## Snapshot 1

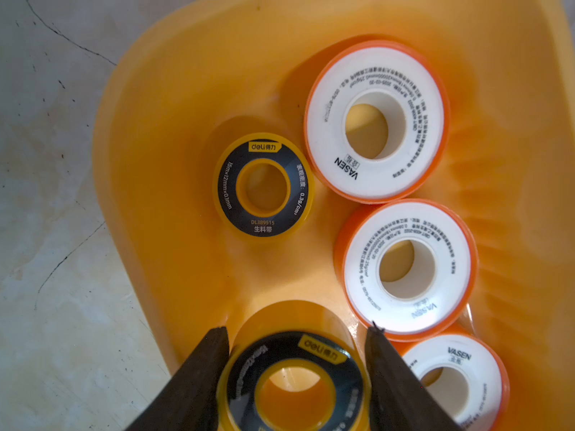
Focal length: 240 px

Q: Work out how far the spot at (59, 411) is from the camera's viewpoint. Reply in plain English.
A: It's about 16.4 cm away.
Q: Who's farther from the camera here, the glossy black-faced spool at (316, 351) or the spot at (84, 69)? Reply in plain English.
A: The spot at (84, 69), by depth.
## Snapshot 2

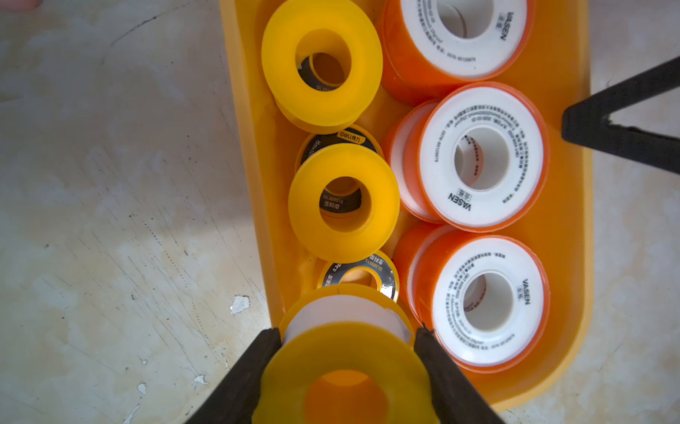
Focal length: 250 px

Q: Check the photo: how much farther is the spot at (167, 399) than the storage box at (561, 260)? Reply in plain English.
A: Close to 3.0 cm.
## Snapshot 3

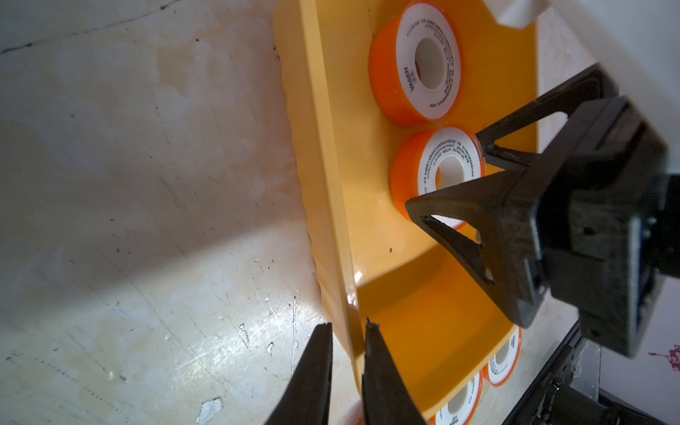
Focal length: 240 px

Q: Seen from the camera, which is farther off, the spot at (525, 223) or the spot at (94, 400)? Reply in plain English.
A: I'd go with the spot at (94, 400).
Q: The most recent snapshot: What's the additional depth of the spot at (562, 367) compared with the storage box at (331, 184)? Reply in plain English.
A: Looks like 31.7 cm.
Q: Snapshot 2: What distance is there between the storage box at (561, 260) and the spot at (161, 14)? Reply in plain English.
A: Looks like 26.1 cm.
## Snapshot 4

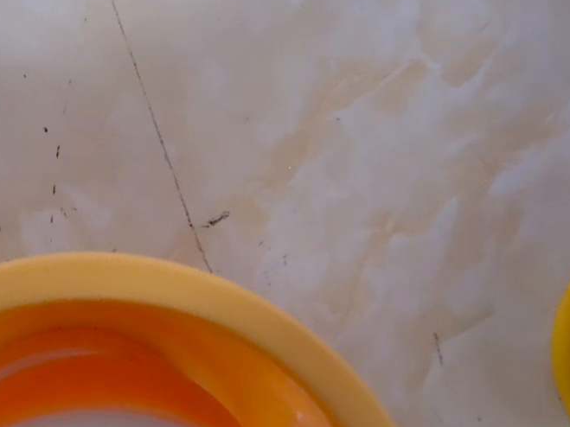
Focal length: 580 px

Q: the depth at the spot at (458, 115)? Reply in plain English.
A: It's 15.9 cm away.
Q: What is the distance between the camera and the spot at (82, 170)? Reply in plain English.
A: Roughly 12.9 cm.
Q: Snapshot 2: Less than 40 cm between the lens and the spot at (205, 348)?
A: Yes
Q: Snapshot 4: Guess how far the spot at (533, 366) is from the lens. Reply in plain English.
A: It's 16.2 cm away.
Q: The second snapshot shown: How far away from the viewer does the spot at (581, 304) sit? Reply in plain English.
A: It's roughly 13.2 cm from the lens.
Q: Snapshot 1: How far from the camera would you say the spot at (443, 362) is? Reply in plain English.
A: Roughly 13.2 cm.
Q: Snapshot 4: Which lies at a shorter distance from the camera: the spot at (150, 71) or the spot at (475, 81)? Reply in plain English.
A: The spot at (150, 71) is closest.
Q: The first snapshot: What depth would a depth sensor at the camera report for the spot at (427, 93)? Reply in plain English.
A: Roughly 11.1 cm from the viewpoint.
